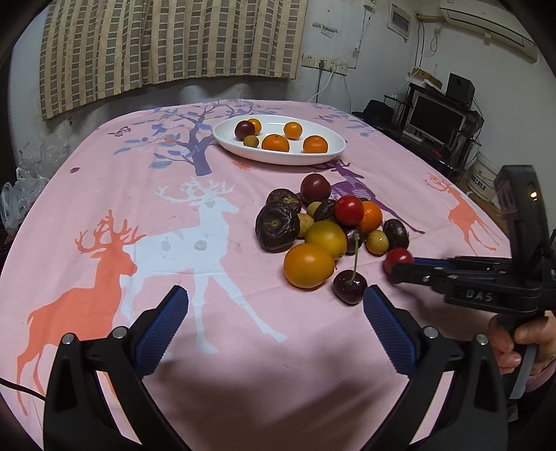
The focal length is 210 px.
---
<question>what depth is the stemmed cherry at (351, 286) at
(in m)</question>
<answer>~0.157 metres</answer>
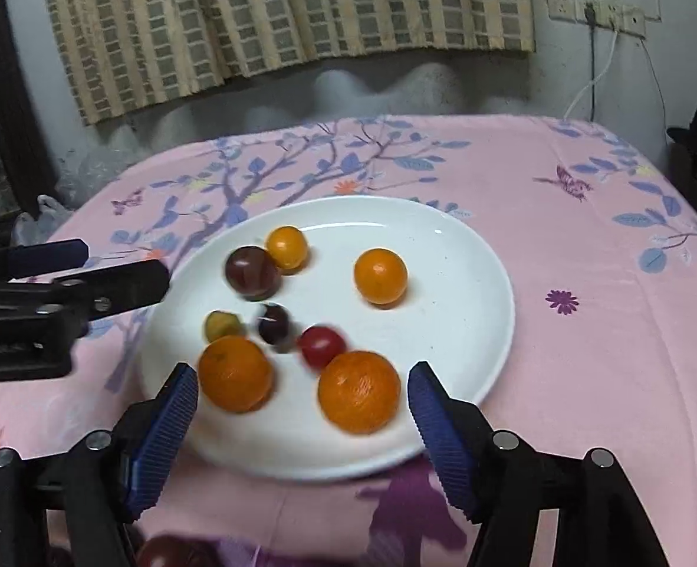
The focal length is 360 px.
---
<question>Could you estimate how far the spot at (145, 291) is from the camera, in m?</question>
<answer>~0.128 metres</answer>
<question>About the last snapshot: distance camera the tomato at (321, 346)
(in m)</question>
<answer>~0.204 metres</answer>
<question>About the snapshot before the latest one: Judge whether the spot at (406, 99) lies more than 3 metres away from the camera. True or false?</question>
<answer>false</answer>
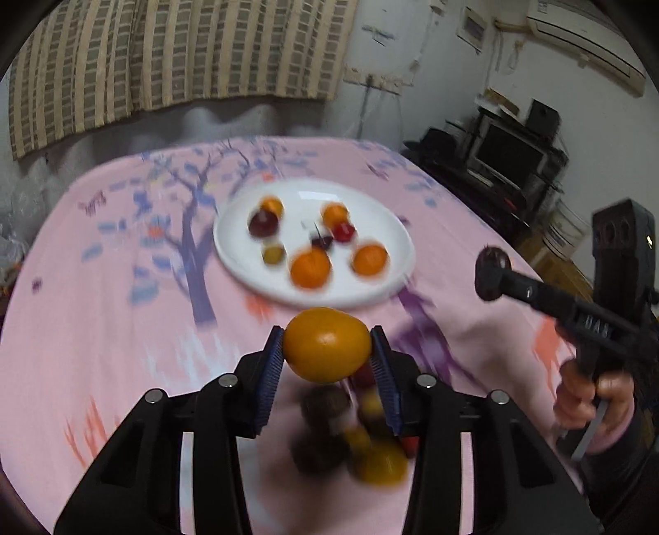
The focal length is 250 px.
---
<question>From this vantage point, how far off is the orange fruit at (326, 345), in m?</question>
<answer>~0.100 metres</answer>
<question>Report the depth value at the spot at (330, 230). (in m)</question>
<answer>~0.343 metres</answer>
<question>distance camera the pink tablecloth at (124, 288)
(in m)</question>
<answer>~0.224 metres</answer>
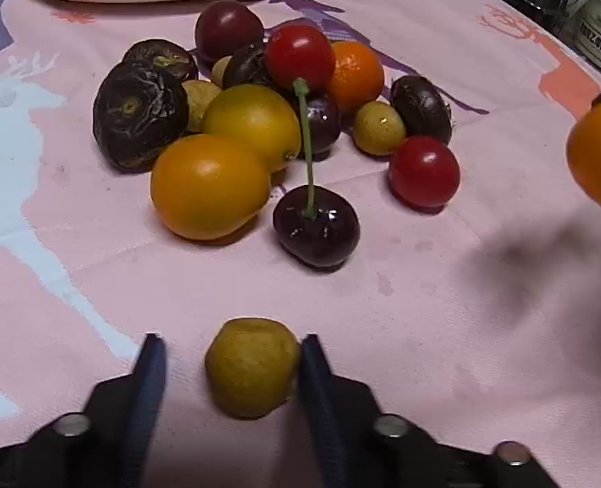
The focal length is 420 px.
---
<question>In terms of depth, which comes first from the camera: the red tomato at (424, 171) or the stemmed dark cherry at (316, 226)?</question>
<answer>the stemmed dark cherry</answer>
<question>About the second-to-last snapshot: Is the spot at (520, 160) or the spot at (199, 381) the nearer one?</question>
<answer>the spot at (199, 381)</answer>
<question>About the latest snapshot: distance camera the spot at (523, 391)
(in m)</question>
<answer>~0.135 metres</answer>
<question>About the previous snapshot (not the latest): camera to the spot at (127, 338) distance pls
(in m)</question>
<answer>~0.188 metres</answer>
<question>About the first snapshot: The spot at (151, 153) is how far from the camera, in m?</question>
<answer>~0.334 metres</answer>
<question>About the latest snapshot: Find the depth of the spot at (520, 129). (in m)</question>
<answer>~0.246 metres</answer>
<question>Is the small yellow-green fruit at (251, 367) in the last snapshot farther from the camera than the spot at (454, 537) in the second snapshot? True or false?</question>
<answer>false</answer>
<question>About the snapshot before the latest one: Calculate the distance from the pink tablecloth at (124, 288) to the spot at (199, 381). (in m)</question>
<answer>~0.150 metres</answer>
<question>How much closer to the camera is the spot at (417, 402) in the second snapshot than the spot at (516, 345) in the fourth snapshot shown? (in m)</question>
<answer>0.036 metres</answer>
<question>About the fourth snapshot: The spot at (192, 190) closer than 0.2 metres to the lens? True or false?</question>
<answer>true</answer>
